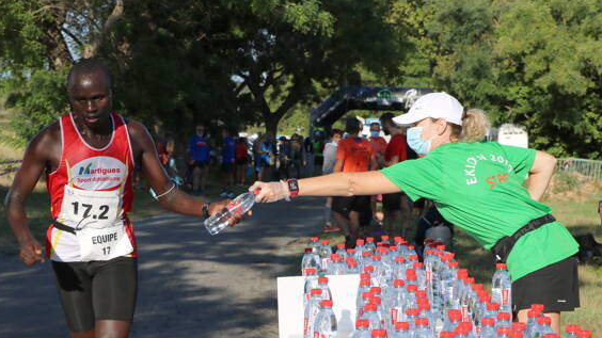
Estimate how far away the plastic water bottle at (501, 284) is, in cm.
468.4
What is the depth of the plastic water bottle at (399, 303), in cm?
443.9
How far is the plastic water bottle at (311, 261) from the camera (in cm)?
578.5
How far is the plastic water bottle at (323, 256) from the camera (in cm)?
592.4
